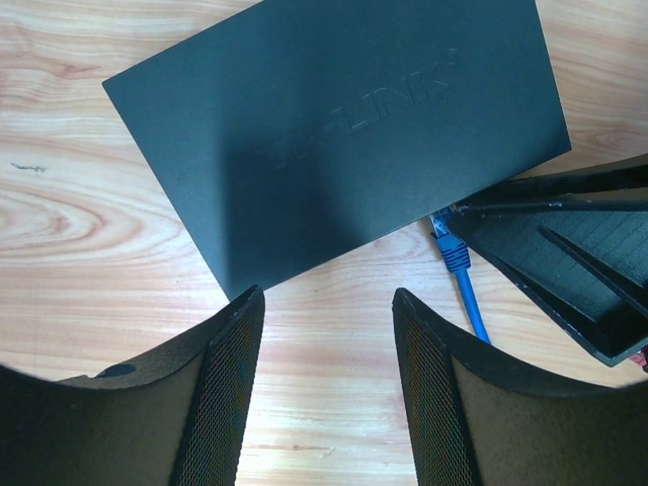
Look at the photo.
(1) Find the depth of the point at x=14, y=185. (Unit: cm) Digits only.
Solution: 17.3
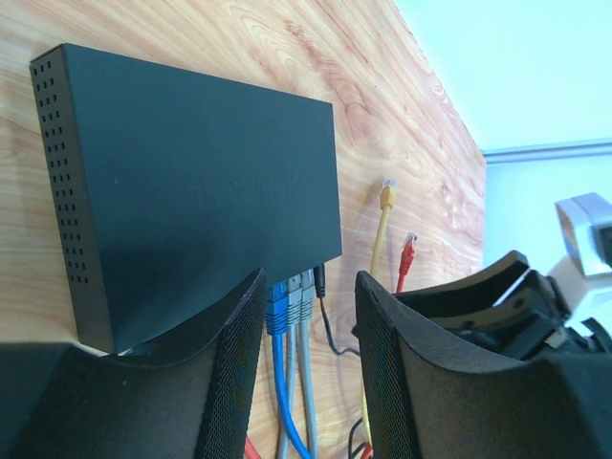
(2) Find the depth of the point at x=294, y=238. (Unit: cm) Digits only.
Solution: 20.5
